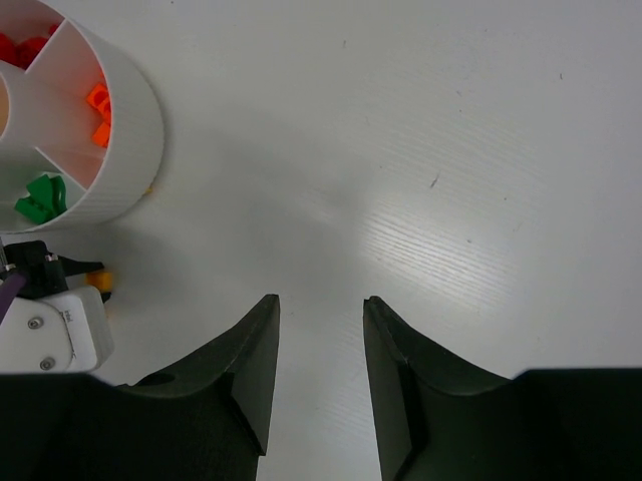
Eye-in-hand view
The Euclidean distance from the gripper fingertips to the dish near x=135, y=140 is 0.20 meters.
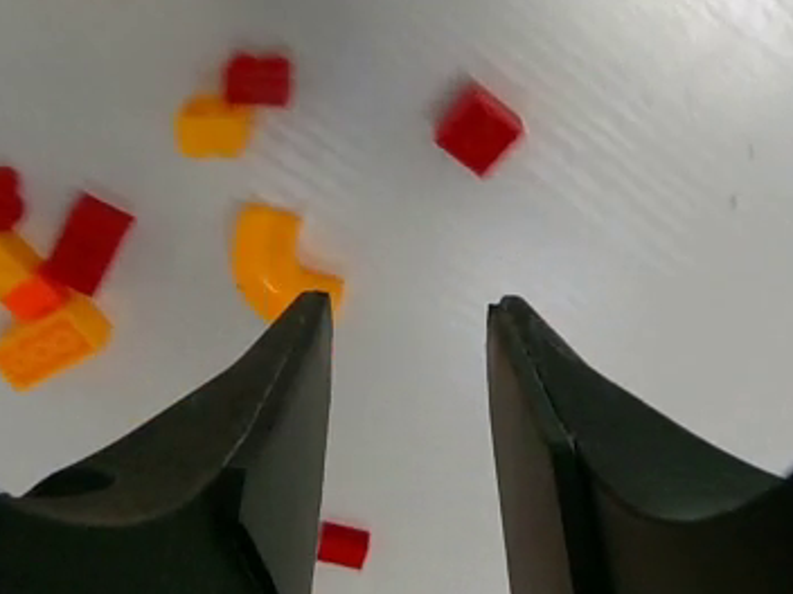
The Euclidean distance from the gripper fingertips to the curved orange brick near x=269, y=257 is 0.10 meters.
